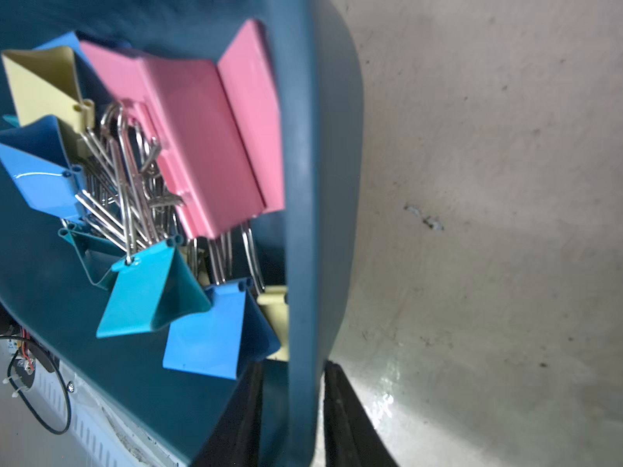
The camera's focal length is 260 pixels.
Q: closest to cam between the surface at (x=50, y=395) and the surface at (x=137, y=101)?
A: Pretty sure it's the surface at (x=137, y=101).
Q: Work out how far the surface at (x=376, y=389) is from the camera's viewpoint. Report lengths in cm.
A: I'd estimate 12.4 centimetres.
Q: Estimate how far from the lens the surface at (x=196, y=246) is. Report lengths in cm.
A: The camera is 13.2 centimetres from the surface at (x=196, y=246).
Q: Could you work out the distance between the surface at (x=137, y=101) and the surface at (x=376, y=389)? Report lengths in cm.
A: Estimated: 15.5 centimetres.
